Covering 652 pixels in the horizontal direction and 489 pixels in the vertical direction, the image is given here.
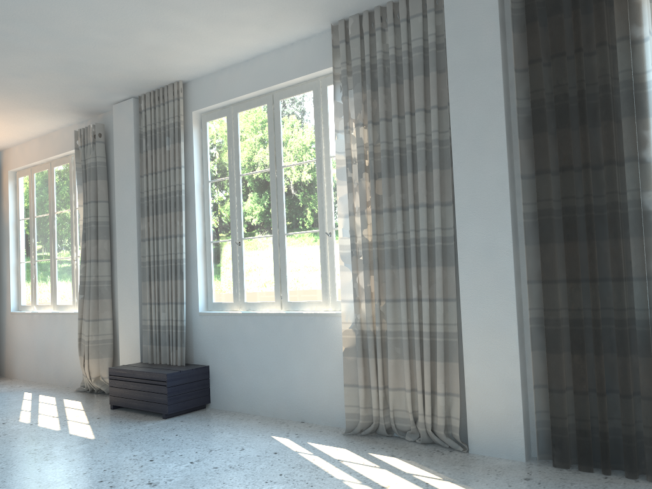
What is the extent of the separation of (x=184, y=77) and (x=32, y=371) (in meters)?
4.60

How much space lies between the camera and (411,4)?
4.08 meters

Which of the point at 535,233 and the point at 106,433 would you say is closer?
the point at 535,233

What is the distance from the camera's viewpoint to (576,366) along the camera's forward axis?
10.9 feet

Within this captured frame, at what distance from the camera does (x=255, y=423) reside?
4.76m

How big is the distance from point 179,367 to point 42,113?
3.45 m

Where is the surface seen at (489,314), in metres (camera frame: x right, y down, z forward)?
(1.06, 0.41, 3.67)

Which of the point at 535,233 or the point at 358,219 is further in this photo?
the point at 358,219

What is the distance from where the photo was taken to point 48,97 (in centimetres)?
594

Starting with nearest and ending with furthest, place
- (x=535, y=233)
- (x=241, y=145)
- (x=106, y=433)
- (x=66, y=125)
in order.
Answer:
1. (x=535, y=233)
2. (x=106, y=433)
3. (x=241, y=145)
4. (x=66, y=125)

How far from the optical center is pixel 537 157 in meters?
3.48

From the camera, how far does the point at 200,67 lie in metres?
5.31

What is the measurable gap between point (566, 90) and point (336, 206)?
197cm

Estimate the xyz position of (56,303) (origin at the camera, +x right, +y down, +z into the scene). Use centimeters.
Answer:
(-351, 67, 736)

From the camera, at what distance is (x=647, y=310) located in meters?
3.13

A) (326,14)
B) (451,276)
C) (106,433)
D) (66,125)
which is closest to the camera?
(451,276)

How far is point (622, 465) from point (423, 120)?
2512 mm

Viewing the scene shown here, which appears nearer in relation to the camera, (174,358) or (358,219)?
(358,219)

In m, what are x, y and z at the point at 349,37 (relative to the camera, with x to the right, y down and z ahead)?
(0.18, -1.70, 4.48)

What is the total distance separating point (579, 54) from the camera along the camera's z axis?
3349mm

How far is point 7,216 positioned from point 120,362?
3.42 metres

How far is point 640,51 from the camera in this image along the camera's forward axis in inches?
129

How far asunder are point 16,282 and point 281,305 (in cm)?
496
